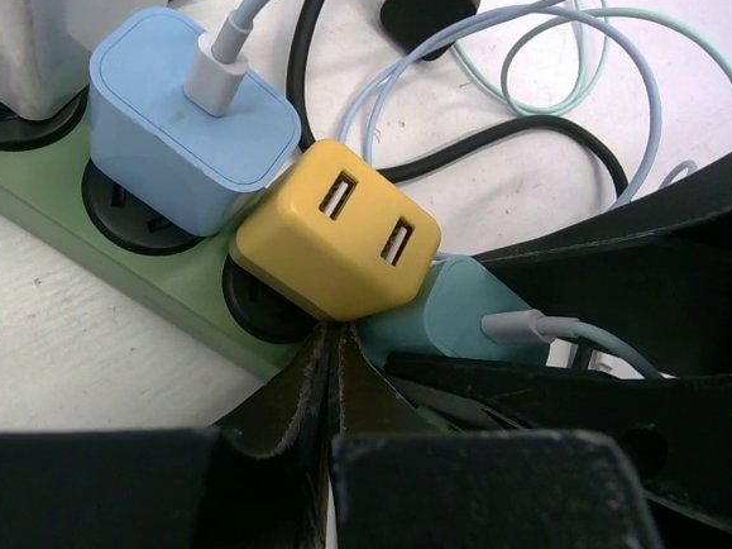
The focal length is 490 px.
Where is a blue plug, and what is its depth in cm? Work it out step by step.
Pixel: (194, 163)
Edges: (95, 52), (259, 189)
Apparent size = √((259 - 95)² + (189 - 52)²) = 214 px
Actual size ≈ 4.2 cm
Depth = focal length × actual size / apparent size = 490 × 4.2 / 214 = 9.6 cm
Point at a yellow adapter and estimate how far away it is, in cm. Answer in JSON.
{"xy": [334, 235], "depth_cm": 10.9}
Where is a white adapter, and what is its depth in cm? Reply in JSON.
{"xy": [33, 4], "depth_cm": 9.4}
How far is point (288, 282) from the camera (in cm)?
12.6
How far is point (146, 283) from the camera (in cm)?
13.6
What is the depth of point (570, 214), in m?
0.267
